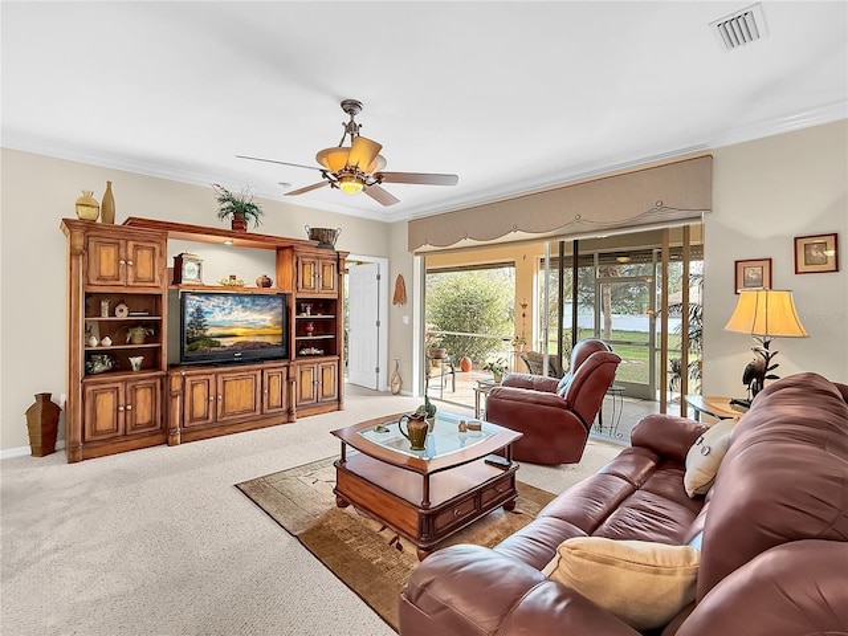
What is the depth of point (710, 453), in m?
1.910
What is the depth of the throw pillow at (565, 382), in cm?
375.1
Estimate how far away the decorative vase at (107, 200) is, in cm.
380.3
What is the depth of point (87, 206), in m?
3.656
